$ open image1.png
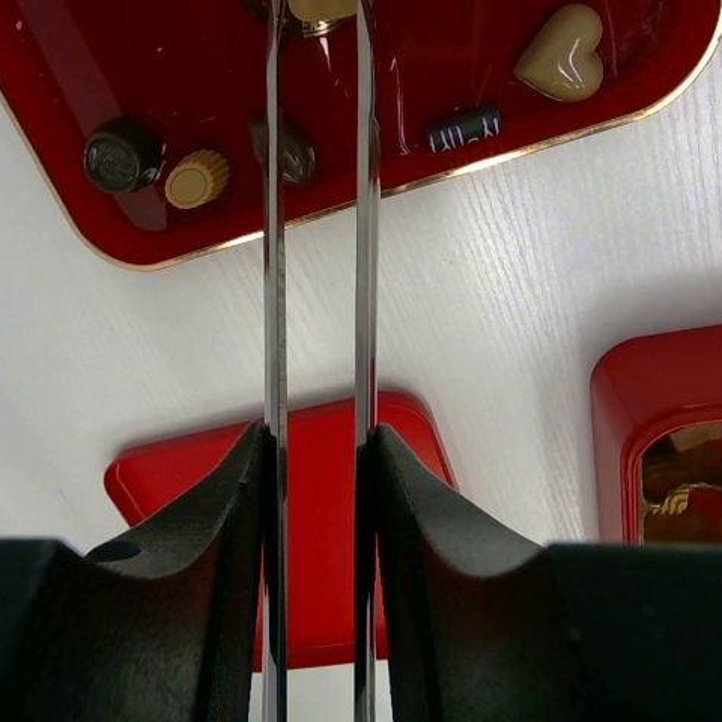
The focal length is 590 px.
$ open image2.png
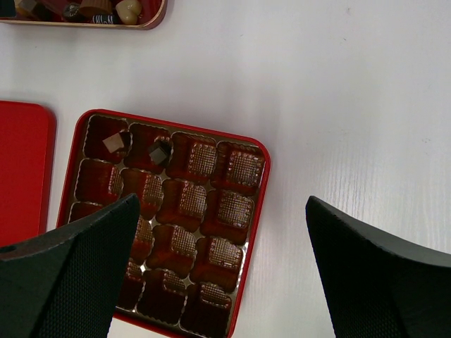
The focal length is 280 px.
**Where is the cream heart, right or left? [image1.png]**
Right.

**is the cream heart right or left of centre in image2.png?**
Left.

